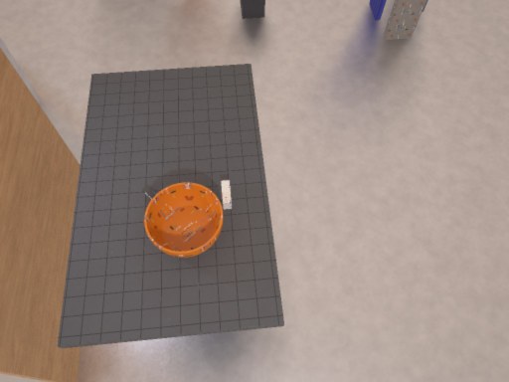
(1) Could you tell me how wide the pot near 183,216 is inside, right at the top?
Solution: 17.4 cm.
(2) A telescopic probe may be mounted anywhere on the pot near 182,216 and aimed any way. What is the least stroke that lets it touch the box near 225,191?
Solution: 1.7 cm.
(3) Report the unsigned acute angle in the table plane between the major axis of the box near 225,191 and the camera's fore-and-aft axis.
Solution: 7 deg.
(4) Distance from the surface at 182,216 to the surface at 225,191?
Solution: 12.5 cm.
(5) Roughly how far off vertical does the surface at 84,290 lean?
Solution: 90 deg.
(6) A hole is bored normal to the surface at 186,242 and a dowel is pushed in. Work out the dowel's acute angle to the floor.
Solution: 90 deg.
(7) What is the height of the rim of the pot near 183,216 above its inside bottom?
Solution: 7.1 cm.
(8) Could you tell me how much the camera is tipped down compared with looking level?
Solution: 61 deg.
